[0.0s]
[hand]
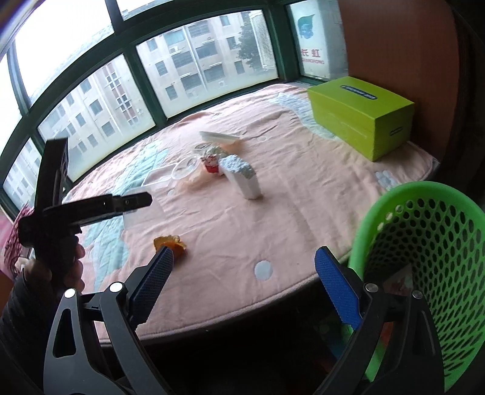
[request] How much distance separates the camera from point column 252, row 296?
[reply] approximately 186 mm
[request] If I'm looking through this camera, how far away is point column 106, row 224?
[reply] approximately 363 mm
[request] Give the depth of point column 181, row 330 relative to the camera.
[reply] approximately 171 mm
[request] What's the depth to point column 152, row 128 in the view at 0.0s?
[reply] approximately 708 mm
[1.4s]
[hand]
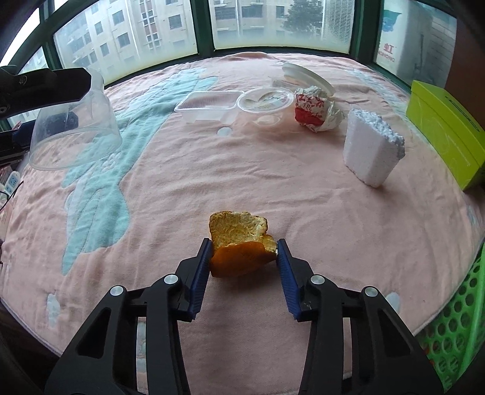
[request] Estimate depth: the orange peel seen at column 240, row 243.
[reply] approximately 109 mm
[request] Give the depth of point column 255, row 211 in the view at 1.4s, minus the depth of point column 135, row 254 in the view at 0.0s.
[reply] -122 mm
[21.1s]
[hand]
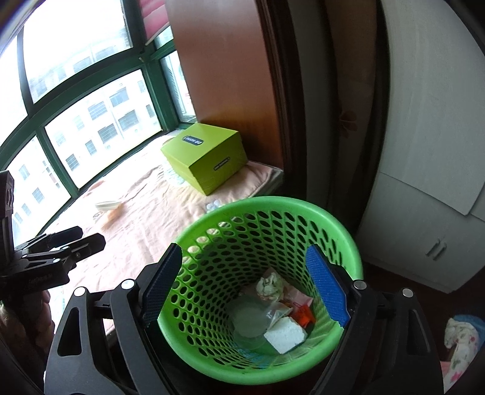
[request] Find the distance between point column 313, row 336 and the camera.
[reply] approximately 232 mm
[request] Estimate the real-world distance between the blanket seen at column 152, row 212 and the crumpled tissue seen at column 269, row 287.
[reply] approximately 317 mm
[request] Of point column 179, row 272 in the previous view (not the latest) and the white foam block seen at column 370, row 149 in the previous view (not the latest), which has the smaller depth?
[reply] point column 179, row 272 in the previous view (not the latest)
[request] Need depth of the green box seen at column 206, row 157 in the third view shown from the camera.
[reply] approximately 373 mm
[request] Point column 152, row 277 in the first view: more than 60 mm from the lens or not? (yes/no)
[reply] yes
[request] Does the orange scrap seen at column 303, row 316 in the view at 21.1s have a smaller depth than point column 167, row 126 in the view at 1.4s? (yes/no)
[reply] no
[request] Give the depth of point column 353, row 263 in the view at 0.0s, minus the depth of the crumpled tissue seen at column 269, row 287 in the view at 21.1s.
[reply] -193 mm
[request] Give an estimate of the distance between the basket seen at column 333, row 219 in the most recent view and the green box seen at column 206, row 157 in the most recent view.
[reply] approximately 265 mm
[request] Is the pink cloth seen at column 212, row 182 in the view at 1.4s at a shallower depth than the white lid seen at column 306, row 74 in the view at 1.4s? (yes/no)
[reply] yes
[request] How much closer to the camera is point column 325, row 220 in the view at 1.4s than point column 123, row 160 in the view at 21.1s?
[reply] 647 mm
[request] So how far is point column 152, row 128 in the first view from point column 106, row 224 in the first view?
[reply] approximately 503 mm
